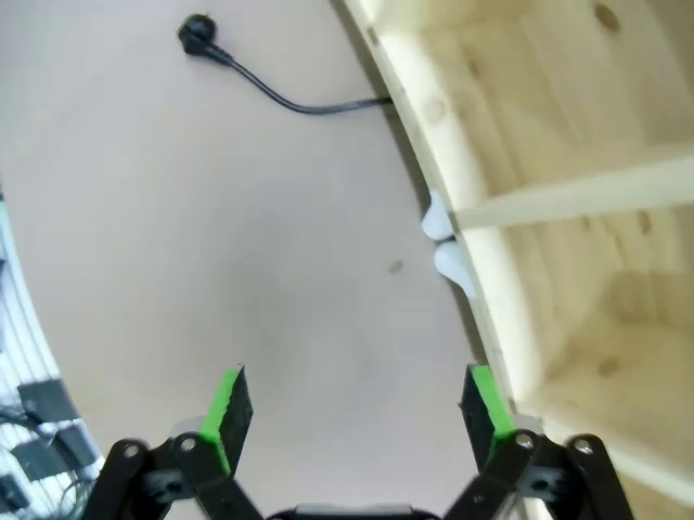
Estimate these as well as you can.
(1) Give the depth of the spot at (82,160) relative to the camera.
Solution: 0.310 m.
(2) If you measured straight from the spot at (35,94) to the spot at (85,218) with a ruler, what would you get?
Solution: 0.163 m.
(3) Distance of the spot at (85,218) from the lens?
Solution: 0.313 m.
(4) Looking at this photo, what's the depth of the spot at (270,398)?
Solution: 0.355 m.
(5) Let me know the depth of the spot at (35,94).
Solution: 0.292 m.
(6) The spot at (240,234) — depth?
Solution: 0.349 m.
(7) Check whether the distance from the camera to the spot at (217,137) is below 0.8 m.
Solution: Yes.
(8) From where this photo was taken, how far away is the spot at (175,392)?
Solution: 0.334 m.
